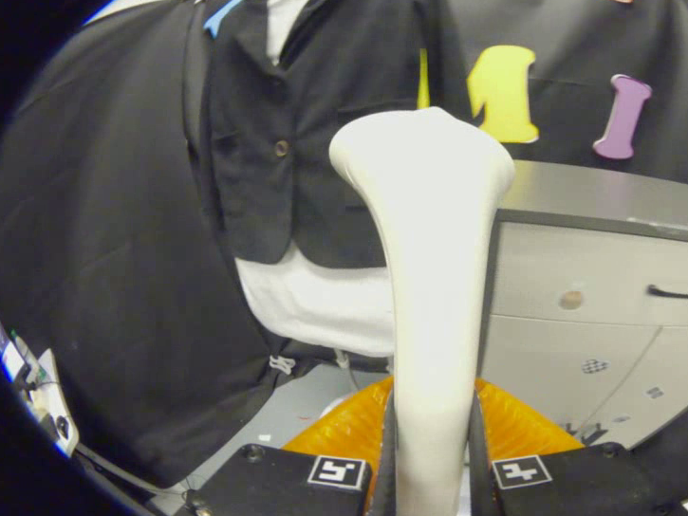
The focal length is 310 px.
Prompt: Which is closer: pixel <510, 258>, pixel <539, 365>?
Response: Pixel <510, 258>

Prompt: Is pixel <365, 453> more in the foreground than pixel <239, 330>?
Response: Yes

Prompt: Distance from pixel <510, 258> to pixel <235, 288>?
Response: 111 centimetres

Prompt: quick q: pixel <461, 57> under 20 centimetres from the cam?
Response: No

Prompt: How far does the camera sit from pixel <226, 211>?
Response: 49 centimetres

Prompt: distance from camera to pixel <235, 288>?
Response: 120 centimetres

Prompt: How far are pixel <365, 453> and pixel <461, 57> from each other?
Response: 49 centimetres

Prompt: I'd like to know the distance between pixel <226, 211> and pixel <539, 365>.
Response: 58 centimetres

